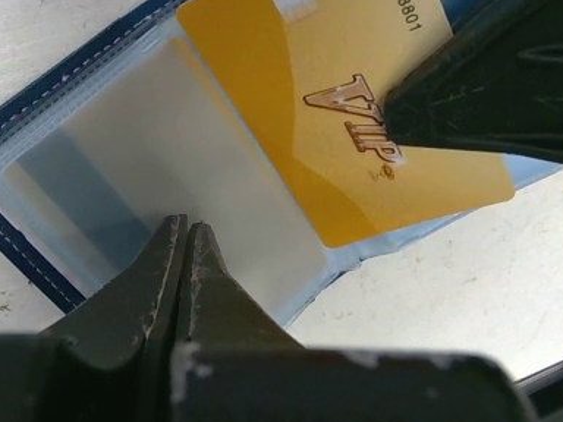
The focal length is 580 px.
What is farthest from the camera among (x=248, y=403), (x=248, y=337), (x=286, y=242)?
(x=286, y=242)

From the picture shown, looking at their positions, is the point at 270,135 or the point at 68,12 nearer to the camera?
the point at 68,12

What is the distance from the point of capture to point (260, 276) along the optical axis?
17.0 centimetres

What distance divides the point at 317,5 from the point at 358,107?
27 mm

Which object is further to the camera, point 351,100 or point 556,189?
point 556,189

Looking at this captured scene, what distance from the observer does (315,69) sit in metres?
0.14

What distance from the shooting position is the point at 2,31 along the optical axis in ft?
0.39

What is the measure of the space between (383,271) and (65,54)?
122mm

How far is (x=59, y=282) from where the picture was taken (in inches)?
5.76

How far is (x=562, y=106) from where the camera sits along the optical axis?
0.402ft

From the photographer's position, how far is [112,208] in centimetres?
14.2

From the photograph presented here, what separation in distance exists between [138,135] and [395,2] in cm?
6.6

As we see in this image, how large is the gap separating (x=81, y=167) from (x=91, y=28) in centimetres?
3.3

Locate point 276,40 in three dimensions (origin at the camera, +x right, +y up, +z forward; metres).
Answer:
(-0.001, 0.039, 0.132)

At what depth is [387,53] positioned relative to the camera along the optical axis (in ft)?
0.43

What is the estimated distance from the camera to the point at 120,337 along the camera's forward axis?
0.07m

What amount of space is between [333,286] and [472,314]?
0.06 m

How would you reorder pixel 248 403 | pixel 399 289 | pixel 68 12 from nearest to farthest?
1. pixel 248 403
2. pixel 68 12
3. pixel 399 289

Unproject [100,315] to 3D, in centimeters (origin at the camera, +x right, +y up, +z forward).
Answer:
(-2.7, -1.6, 8.4)

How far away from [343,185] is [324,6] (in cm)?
4.9

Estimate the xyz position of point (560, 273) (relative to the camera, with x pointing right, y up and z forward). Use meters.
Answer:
(0.104, -0.023, 0.233)

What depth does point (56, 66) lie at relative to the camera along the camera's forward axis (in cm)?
12.7

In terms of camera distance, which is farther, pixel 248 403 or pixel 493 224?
pixel 493 224
